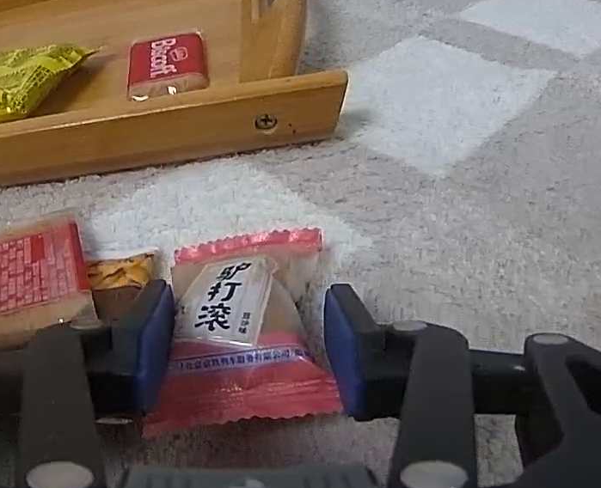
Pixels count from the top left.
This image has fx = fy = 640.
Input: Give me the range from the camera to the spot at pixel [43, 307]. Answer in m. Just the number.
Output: 0.169
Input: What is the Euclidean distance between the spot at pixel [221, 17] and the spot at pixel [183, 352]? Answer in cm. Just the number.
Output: 25.8
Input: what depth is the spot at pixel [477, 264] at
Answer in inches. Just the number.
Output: 7.6
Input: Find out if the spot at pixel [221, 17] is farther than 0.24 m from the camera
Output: Yes
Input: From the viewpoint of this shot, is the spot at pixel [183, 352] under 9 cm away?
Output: No
